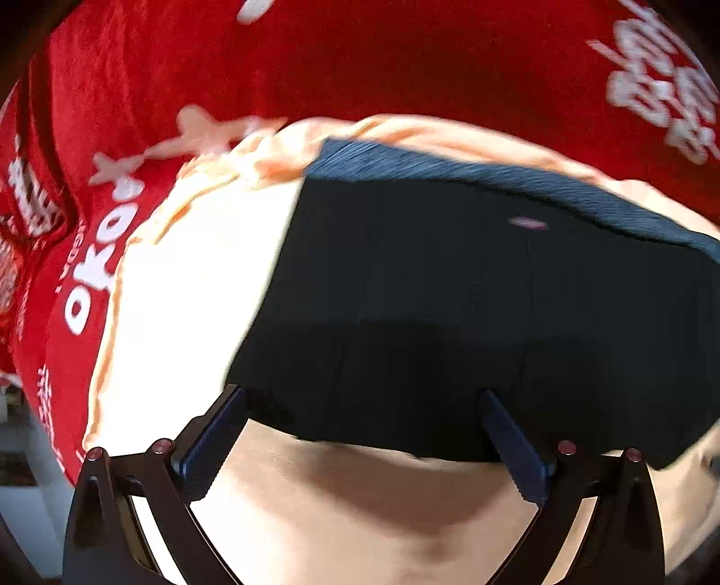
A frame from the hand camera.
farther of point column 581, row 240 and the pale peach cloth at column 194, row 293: pale peach cloth at column 194, row 293
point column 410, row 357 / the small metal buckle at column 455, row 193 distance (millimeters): not visible
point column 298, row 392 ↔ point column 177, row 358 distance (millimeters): 104
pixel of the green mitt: not in view
